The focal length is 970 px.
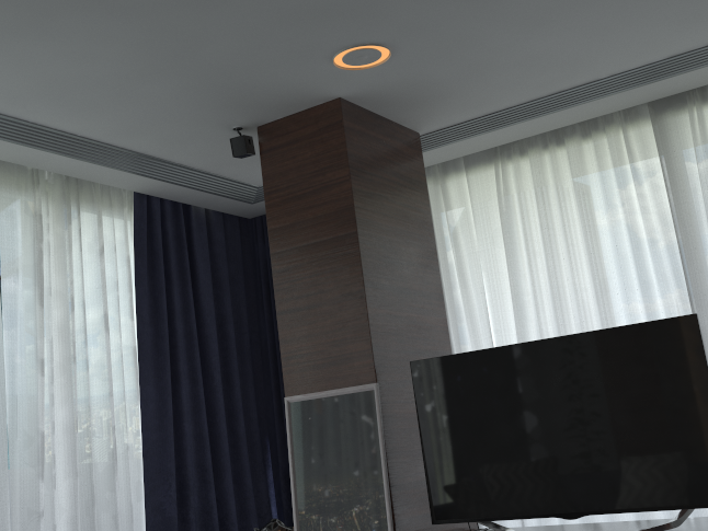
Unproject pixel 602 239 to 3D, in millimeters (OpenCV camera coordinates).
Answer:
(1346, -147, 5403)

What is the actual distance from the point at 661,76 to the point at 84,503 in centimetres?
358

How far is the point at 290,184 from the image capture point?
4646mm

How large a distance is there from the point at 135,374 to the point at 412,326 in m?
1.68

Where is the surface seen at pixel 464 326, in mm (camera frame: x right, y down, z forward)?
(641, 358, 5774)

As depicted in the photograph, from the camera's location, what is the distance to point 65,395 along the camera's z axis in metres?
4.92

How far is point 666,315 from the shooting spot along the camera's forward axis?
517 centimetres

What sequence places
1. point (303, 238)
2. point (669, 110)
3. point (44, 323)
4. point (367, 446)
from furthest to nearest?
point (669, 110) → point (44, 323) → point (303, 238) → point (367, 446)

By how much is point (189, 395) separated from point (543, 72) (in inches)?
108

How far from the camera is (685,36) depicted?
14.4 ft

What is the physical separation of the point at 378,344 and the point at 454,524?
0.96 m

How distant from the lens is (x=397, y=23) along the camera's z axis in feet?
12.6

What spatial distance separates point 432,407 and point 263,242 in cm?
249

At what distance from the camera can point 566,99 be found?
4.98 meters

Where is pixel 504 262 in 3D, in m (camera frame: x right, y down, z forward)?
(0.87, -0.02, 5.70)

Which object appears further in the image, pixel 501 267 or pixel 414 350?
pixel 501 267

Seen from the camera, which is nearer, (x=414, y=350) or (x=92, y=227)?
(x=414, y=350)

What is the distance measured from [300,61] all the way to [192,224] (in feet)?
7.14

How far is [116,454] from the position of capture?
5092mm

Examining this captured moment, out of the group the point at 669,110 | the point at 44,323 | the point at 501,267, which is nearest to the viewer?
the point at 44,323

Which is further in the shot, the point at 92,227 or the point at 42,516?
the point at 92,227

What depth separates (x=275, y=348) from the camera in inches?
250

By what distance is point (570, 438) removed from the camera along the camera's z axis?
13.0 ft
